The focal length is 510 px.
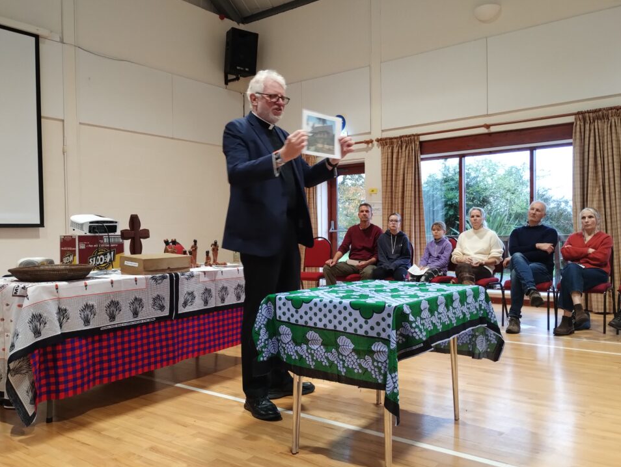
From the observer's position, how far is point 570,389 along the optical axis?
2.76 meters

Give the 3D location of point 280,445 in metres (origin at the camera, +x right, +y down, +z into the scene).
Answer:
(-0.12, 0.85, 2.03)

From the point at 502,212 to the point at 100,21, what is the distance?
575 centimetres

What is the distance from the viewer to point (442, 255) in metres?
5.35

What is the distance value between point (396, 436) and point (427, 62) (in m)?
5.71

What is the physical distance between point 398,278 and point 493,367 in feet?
6.56

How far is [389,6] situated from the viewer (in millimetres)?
7087

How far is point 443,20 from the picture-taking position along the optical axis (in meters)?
6.61

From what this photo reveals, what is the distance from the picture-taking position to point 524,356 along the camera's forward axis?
11.6 ft

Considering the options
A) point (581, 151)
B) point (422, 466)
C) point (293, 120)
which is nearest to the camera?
point (422, 466)

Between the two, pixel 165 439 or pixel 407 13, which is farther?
pixel 407 13

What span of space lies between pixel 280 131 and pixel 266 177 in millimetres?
555

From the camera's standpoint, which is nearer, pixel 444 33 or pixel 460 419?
pixel 460 419

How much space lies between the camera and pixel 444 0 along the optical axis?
6596 mm

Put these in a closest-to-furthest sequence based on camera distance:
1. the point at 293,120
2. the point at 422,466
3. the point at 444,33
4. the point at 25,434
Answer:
the point at 422,466
the point at 25,434
the point at 444,33
the point at 293,120

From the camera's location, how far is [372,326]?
5.47ft

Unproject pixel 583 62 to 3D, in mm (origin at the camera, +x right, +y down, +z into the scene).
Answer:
(3027, -1893, 5637)

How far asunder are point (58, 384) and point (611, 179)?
5.46 metres

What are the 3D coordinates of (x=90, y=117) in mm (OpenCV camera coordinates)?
(-2795, -1473, 6459)

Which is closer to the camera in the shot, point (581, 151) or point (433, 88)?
point (581, 151)

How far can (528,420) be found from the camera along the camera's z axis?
2.28 meters

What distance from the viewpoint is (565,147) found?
5.97 meters

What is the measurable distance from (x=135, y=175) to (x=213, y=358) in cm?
414
